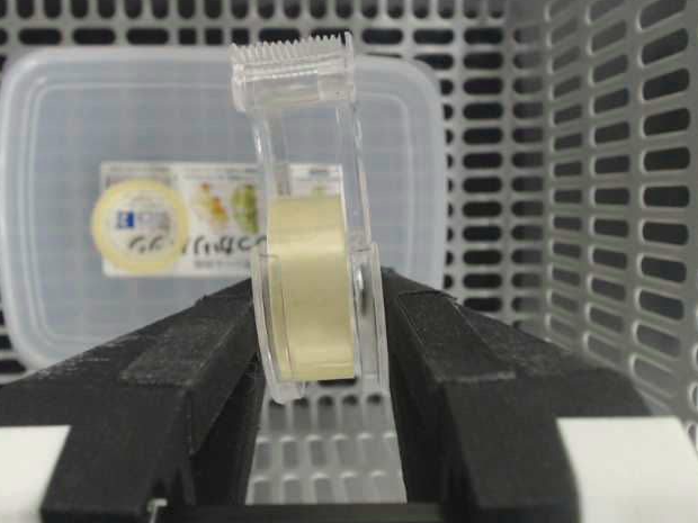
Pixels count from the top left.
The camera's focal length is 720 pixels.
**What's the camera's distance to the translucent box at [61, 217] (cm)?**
Approx. 33.4 cm

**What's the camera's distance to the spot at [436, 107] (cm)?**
Approx. 34.4 cm

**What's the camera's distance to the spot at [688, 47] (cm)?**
Approx. 29.7 cm

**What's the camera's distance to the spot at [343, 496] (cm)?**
Approx. 37.9 cm

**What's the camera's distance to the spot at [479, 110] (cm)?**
Approx. 43.1 cm

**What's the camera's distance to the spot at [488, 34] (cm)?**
Approx. 42.7 cm

